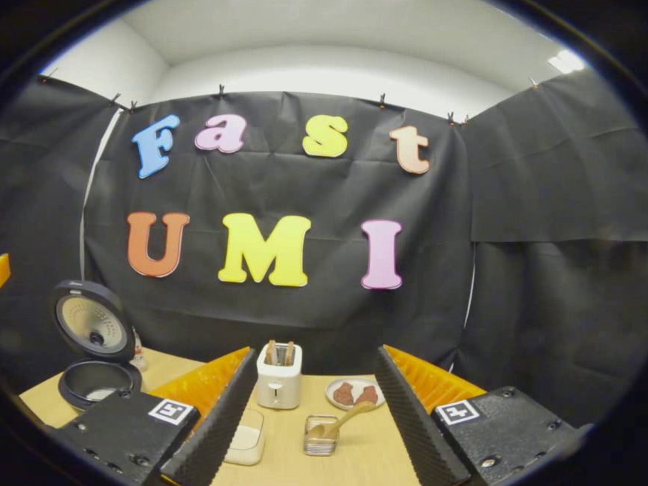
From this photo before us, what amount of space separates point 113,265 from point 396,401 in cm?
113.1

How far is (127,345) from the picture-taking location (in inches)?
14.20

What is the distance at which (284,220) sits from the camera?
0.960m

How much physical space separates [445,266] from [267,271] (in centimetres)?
75.6

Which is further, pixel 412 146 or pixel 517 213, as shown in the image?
pixel 412 146

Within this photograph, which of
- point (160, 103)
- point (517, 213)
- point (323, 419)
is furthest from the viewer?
point (160, 103)

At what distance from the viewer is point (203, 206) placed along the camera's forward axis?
2.944 feet

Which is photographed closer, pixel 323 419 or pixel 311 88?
pixel 323 419

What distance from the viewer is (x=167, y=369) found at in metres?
0.604

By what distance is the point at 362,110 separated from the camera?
104.8 cm

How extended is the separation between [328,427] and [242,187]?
0.964 metres

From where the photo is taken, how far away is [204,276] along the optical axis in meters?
0.863

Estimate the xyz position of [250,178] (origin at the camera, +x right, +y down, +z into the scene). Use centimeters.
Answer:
(-30.2, -30.9, 94.3)

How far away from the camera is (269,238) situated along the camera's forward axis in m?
0.941

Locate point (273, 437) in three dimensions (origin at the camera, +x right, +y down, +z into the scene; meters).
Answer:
(-0.115, 0.524, 0.387)

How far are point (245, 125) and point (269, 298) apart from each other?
34.66 inches

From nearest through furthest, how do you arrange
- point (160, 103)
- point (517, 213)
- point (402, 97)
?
point (517, 213), point (160, 103), point (402, 97)

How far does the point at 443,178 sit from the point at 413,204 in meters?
0.243

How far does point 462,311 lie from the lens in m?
0.940

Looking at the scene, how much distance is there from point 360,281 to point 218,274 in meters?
0.565

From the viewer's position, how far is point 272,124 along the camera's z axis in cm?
97.7

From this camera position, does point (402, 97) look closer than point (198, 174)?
No

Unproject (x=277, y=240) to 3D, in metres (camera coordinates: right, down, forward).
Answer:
(-0.183, -0.011, 0.944)
